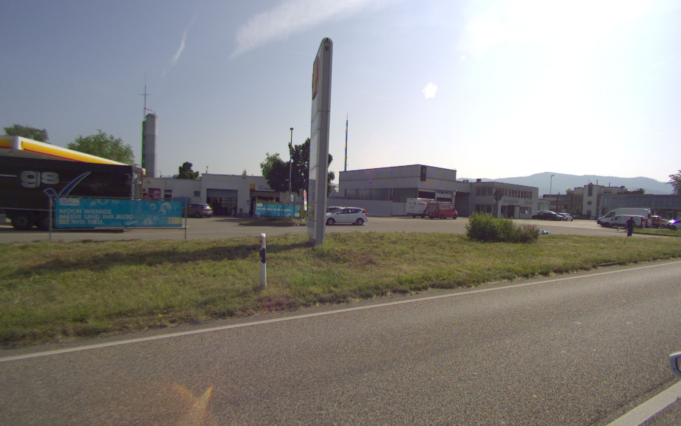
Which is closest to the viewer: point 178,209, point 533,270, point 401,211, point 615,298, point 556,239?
point 615,298

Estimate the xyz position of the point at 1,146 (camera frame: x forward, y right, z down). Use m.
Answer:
(24.08, -22.85, -4.31)

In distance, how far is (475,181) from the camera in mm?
68738

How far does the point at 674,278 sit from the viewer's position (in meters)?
9.06

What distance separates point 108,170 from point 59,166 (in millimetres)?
2633

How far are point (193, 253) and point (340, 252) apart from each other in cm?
398

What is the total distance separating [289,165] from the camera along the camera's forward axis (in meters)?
39.8

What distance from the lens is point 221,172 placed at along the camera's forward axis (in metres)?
43.4

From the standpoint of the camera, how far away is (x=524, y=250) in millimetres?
12777

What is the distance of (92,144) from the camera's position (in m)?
70.6

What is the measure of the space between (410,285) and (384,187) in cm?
6023

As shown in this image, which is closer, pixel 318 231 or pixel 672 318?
pixel 672 318

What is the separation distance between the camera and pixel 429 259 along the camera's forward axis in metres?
10.3

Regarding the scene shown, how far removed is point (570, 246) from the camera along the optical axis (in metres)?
14.5

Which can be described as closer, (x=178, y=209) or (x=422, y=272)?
(x=422, y=272)

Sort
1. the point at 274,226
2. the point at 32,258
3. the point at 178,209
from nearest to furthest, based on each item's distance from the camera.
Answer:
1. the point at 32,258
2. the point at 178,209
3. the point at 274,226

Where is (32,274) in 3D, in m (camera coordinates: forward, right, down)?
(6.43, -5.57, 1.06)

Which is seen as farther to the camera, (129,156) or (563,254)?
(129,156)

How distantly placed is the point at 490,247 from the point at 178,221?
12.3 m

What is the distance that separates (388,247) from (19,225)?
70.7 ft

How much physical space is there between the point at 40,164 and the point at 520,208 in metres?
75.3

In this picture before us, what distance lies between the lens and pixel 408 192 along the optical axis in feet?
204

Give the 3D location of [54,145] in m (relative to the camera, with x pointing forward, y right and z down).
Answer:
(28.12, -22.56, -5.14)
